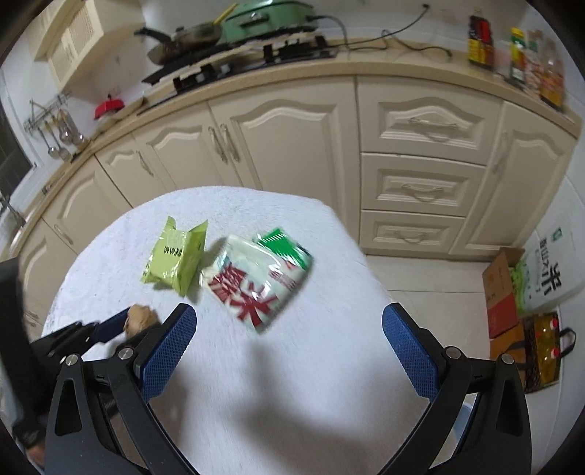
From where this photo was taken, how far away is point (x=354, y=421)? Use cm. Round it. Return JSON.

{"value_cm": 9}

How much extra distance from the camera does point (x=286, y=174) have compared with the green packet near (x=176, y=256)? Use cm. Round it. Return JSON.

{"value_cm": 47}

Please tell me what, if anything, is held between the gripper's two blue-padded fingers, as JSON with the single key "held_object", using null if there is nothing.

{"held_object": null}

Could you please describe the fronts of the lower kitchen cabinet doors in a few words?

Cream with raised, arched panels

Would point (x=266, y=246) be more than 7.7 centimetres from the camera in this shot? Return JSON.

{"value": true}

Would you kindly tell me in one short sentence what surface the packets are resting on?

They are resting on a white tabletop in a kitchen.

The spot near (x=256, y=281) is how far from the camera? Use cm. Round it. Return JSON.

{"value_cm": 14}

